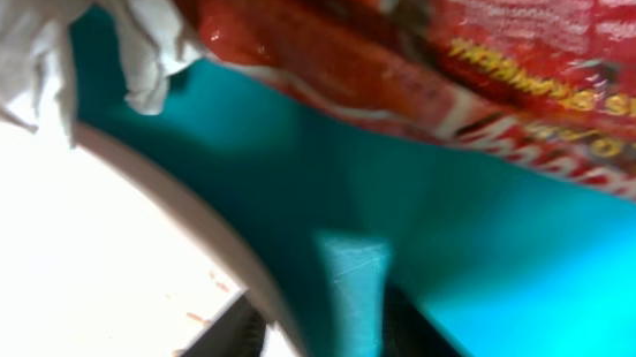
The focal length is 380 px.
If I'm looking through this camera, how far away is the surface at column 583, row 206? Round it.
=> 8 cm.
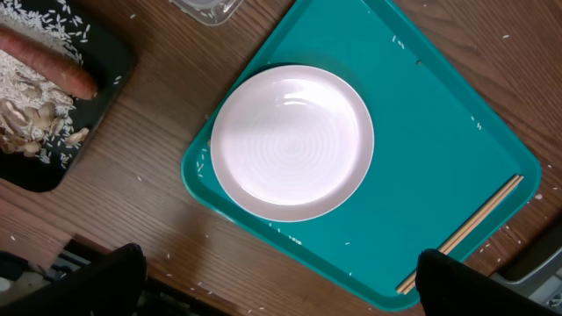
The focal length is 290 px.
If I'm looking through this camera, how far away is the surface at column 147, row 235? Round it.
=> 36 cm.
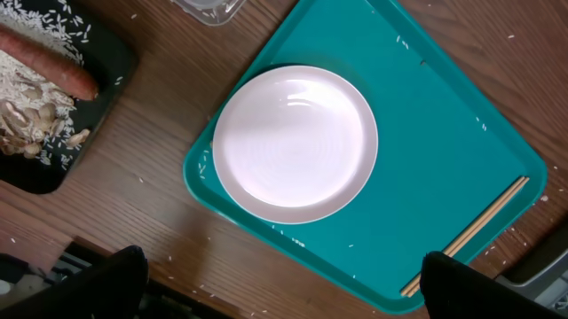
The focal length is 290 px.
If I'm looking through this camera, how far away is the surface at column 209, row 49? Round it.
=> 30 cm.
